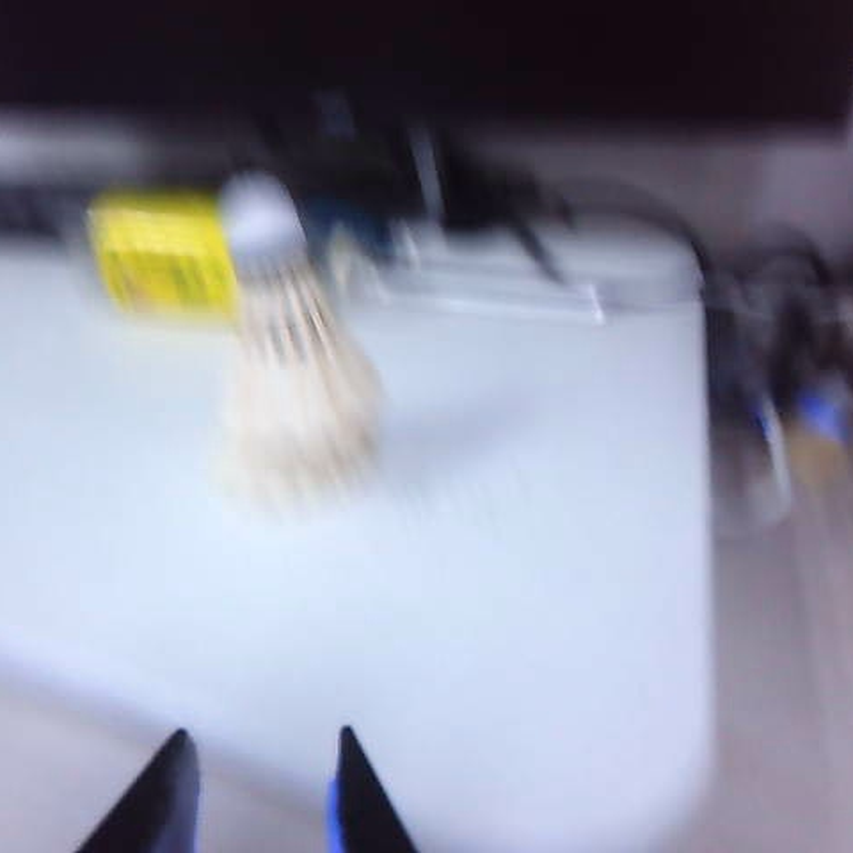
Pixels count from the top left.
Estimate the camera's range to the badminton ball @ (x=302, y=404). Approx. 27.8 centimeters.
